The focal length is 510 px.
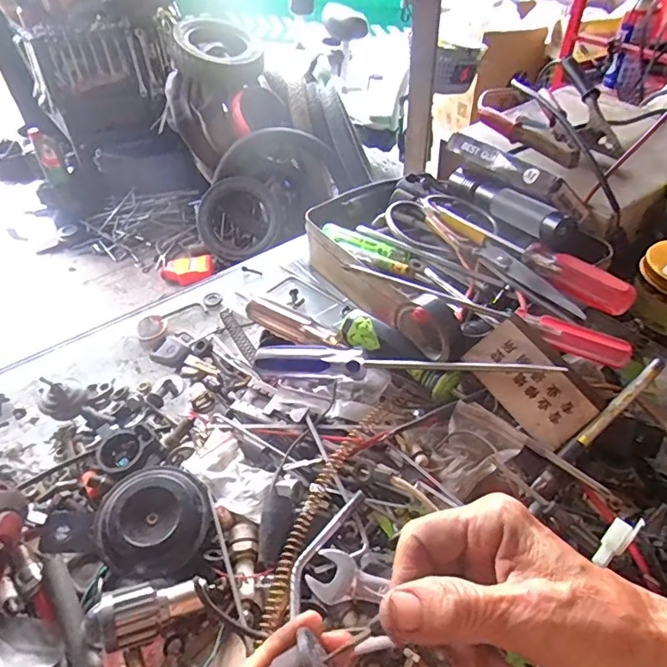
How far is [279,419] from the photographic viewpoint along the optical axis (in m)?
0.39

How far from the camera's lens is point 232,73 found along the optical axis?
2326 millimetres

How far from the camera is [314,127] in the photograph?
7.434ft

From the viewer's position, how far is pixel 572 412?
0.35 meters

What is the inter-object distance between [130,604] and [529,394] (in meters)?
0.29

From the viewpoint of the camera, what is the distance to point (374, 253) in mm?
484

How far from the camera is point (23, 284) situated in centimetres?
226.2

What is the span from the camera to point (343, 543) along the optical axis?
331mm

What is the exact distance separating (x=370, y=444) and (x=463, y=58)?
2408 mm

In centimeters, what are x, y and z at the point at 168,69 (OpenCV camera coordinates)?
(-77.0, -123.6, 236.6)

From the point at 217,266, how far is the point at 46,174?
0.91 m

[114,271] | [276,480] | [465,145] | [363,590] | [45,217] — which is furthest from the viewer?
[45,217]

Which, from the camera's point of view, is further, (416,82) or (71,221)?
(71,221)

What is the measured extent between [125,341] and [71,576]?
22.3cm

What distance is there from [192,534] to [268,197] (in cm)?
215.8

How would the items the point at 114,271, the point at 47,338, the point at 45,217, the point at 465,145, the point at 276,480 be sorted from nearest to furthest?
the point at 276,480
the point at 465,145
the point at 47,338
the point at 114,271
the point at 45,217

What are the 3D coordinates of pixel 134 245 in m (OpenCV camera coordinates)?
(-0.926, -0.410, 2.355)

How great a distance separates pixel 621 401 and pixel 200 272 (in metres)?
2.02

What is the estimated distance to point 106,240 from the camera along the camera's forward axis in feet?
7.80

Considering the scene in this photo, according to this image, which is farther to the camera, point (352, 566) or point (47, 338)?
point (47, 338)

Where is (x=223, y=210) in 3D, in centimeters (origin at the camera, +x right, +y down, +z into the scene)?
(-50.3, -56.2, 230.5)

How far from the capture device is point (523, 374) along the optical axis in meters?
0.36

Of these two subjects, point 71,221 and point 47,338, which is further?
point 71,221
